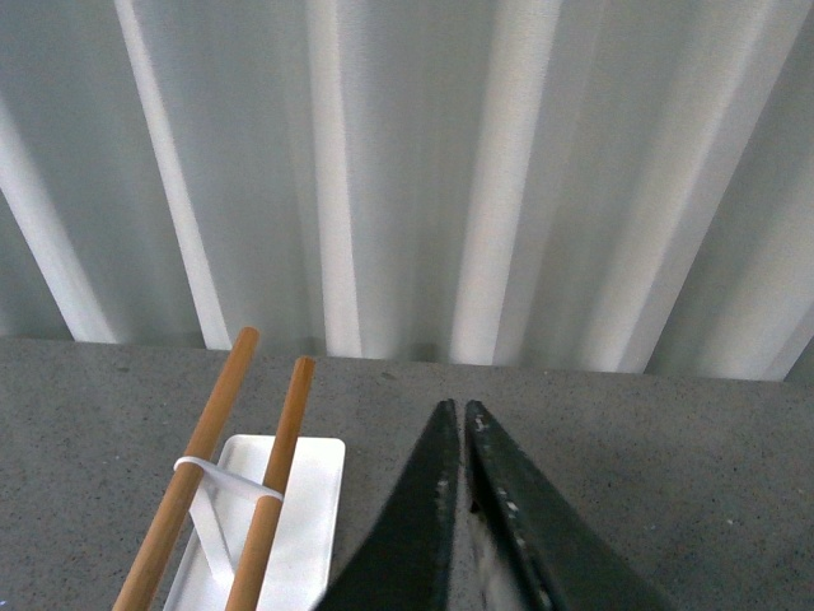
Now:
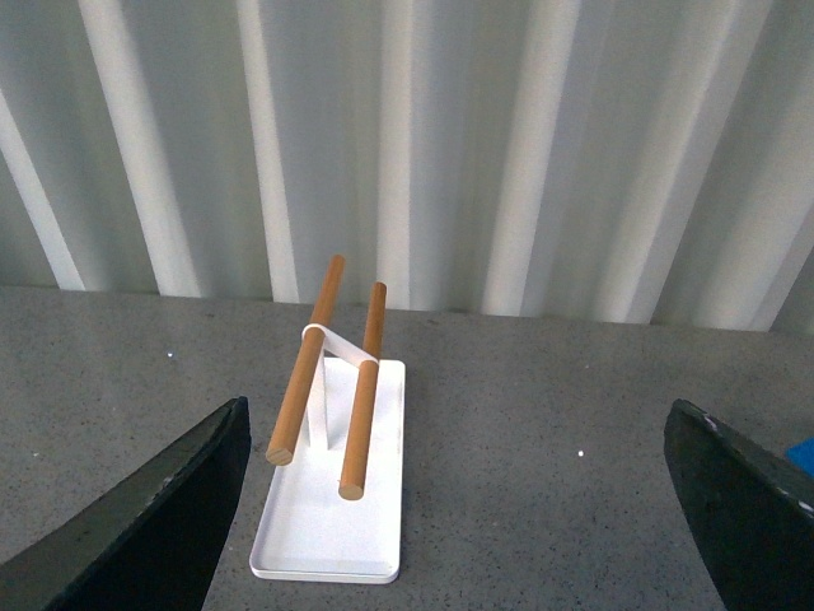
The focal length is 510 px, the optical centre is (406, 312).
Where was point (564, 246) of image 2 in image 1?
[544, 286]
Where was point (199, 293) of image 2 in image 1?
[114, 338]
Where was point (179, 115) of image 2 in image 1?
[61, 134]
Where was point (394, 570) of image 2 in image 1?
out of view
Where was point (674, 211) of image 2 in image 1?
[678, 252]
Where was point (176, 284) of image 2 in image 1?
[86, 328]
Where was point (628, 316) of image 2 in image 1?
[622, 362]
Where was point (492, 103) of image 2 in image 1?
[453, 119]
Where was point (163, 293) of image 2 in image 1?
[75, 338]
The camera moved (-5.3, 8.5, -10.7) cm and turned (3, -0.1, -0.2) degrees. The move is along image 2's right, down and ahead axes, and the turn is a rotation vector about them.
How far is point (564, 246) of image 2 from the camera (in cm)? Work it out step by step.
Same point in image 1: (544, 286)
Lens distortion: small
Corrected for the turn = (544, 286) rotated by (-3, 0.1, 0.2) degrees = (545, 313)
Shift in y = 313 - 246 = 67 px
Pixels from centre = 313 - 312 = 1 px
Depth = (focal length · move down - pixels from centre · move ahead) / shift = (510 · 8.5 - 1 · (-10.7)) / 67 = (4335 - (-10.7)) / 67 = 4345.7 / 67 = 64.9 cm
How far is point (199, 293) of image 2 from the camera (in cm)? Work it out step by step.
Same point in image 1: (114, 338)
Lens distortion: small
Corrected for the turn = (114, 338) rotated by (-3, 0.1, 0.2) degrees = (114, 364)
Shift in x = 114 - 199 = -85 px
Pixels from centre = 114 - 406 = -292 px
Depth = (focal length · move right - pixels from centre · move ahead) / shift = (510 · (-5.3) - (-292) · (-10.7)) / (-85) = (-2703 - 3124.4) / (-85) = -5827.4 / (-85) = 68.6 cm
